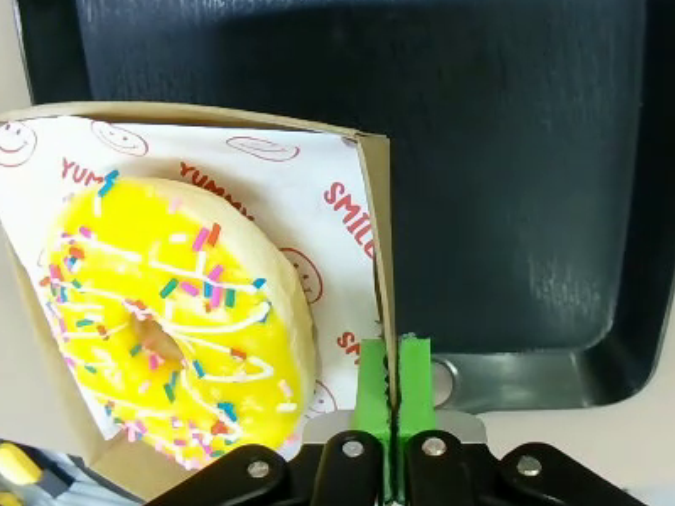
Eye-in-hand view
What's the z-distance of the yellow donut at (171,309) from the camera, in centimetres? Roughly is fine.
Around 15 cm
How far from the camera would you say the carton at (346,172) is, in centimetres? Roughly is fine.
Around 14 cm
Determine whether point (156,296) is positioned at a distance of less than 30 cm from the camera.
Yes
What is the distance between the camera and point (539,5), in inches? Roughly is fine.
Around 9 in
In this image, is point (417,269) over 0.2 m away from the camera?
Yes
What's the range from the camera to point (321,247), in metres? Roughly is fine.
Around 0.15 m
